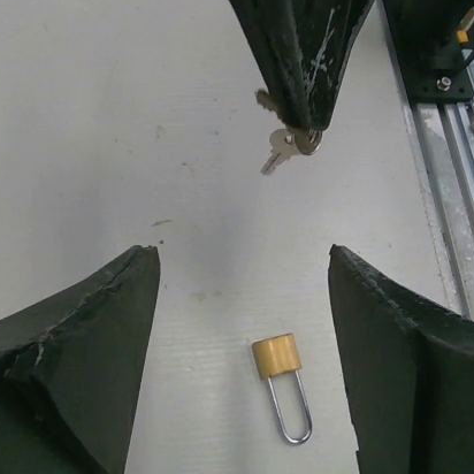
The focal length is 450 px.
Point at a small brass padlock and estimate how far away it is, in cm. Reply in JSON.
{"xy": [277, 356], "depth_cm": 32.2}
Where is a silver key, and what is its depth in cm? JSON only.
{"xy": [282, 139], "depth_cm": 15.7}
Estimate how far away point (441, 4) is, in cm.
42.9
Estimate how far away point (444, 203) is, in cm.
41.0
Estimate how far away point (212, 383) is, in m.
0.321
